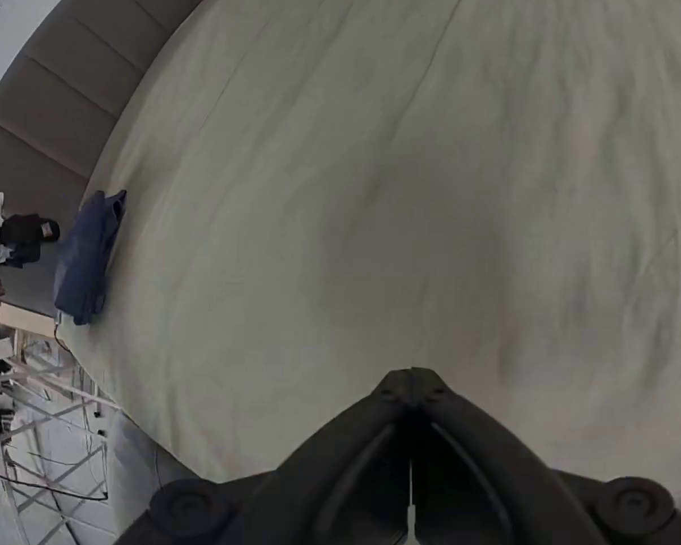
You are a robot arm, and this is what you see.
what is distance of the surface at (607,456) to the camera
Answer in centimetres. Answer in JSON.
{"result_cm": 9.4}
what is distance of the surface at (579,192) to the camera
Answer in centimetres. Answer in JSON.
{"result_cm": 12.6}
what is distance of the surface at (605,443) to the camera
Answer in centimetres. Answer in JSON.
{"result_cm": 9.7}
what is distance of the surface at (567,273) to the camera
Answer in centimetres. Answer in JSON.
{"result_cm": 12.3}
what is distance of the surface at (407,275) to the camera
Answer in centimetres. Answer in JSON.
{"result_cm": 16.5}
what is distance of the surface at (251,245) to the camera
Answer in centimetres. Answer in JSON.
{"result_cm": 23.1}
